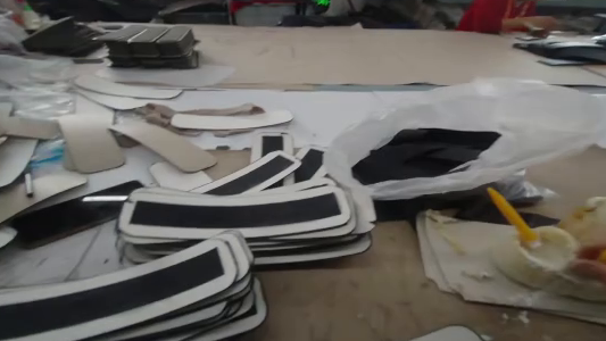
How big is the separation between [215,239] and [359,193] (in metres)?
0.179

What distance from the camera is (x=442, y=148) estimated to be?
617mm

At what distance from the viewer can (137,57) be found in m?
0.998

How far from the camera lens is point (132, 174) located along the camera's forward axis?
573 millimetres

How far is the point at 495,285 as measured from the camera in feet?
1.372

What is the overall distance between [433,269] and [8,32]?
1417mm

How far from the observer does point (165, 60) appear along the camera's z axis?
1.020 m

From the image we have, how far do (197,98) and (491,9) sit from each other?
178.7cm

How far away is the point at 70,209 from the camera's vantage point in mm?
504

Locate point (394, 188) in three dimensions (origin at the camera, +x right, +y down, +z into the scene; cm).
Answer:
(10.2, 2.4, 40.0)

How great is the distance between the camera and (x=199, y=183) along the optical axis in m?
0.557

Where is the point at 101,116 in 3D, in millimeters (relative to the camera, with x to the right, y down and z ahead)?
(-428, -156, 748)

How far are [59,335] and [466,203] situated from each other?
512 mm

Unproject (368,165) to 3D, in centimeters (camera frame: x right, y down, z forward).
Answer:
(10.5, -1.3, 56.7)

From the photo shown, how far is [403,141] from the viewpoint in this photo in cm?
61.6

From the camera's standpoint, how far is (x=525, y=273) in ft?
1.313
